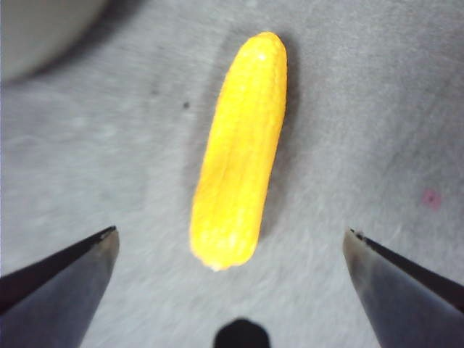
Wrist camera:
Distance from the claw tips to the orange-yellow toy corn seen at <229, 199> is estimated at 4.4cm.
